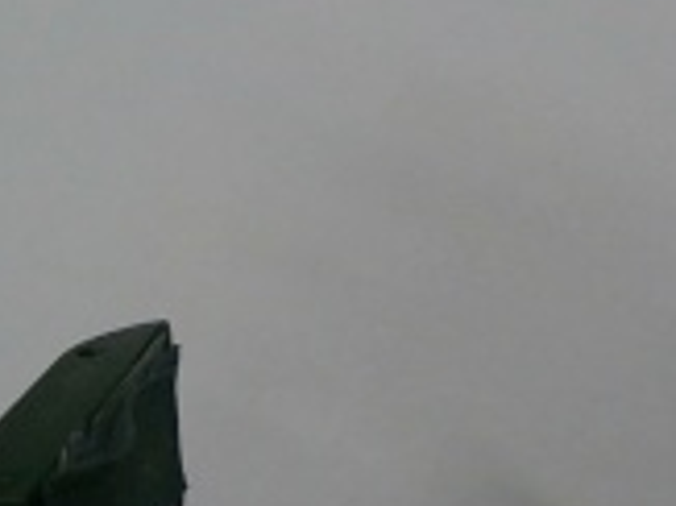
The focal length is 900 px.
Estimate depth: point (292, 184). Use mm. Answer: 188 mm.
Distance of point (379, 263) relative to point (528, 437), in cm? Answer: 4.5 cm.
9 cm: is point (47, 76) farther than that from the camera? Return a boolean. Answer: True
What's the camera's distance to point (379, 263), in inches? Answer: 6.9 in.
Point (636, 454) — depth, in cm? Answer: 14.5 cm.
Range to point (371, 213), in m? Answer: 0.182 m.
